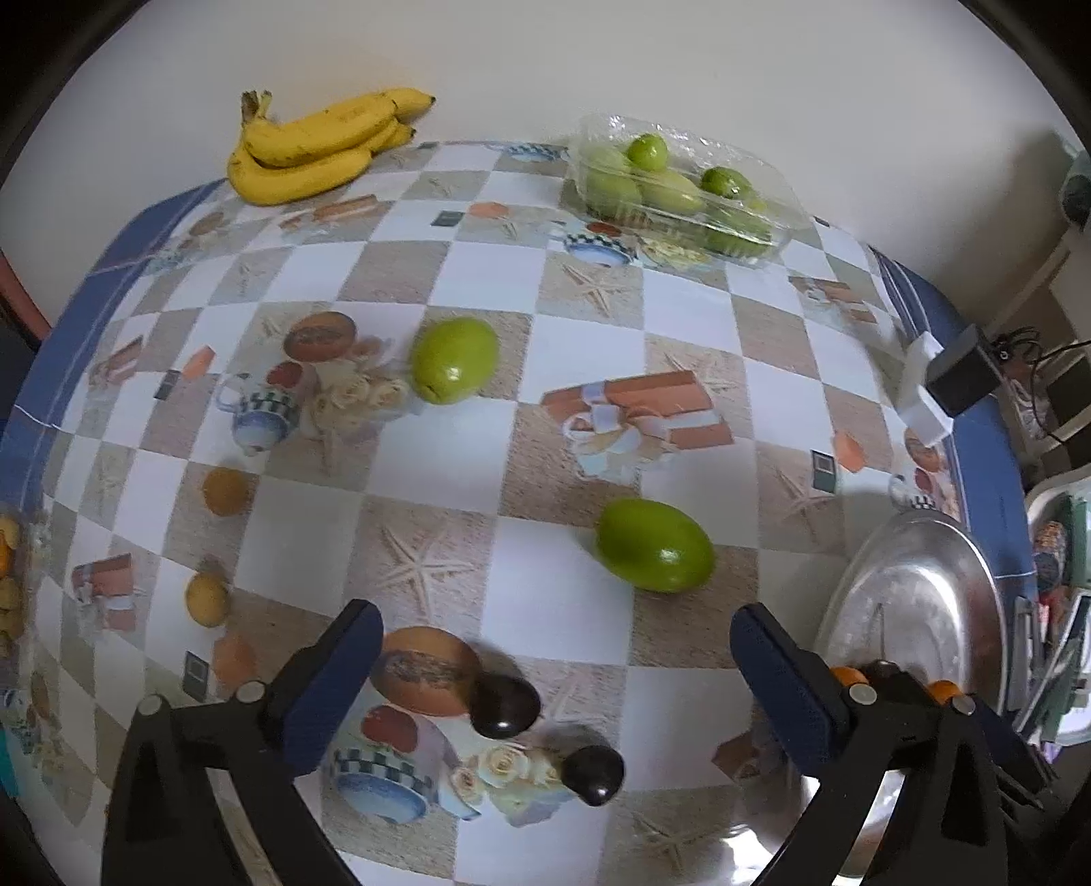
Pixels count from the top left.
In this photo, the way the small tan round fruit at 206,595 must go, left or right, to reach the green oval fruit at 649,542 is right.
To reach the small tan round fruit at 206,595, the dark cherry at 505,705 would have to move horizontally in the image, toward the left.
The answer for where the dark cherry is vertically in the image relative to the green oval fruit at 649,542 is down.
